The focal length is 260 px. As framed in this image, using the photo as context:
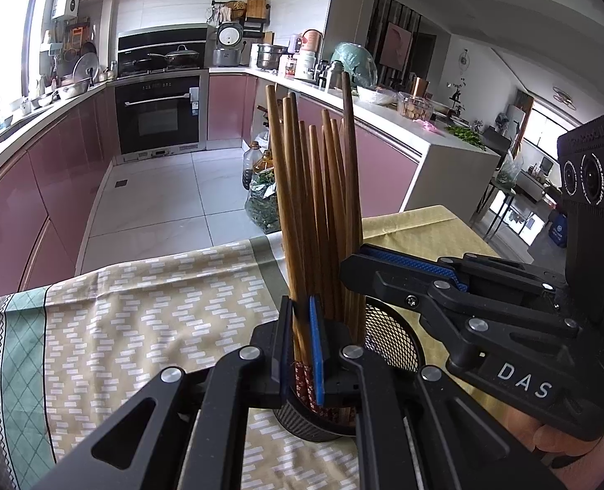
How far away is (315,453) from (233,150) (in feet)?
7.922

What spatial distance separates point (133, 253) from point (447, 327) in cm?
144.2

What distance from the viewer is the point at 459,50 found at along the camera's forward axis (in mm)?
2910

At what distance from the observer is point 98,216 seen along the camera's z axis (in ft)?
4.246

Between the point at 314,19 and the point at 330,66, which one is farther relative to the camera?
the point at 314,19

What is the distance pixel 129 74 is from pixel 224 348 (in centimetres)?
240.3

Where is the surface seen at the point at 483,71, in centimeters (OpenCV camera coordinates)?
(355.8, -335.5, 312.3)

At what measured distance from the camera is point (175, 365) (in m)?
0.187

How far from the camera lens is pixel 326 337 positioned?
0.091 metres

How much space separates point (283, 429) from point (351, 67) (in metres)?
1.690

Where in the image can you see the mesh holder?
(396, 339)

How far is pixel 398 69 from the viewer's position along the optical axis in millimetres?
2872

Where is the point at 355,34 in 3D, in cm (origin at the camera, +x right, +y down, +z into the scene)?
(38.6, -149.6, 133.1)

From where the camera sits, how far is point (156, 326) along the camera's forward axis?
0.208 metres

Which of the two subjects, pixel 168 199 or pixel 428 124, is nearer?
pixel 428 124

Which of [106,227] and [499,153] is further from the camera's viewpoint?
[499,153]

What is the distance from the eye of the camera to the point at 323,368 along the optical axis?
7.6 cm

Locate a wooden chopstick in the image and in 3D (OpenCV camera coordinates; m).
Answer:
[292,235], at (-0.004, -0.004, 0.118)

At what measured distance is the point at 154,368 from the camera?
177 mm
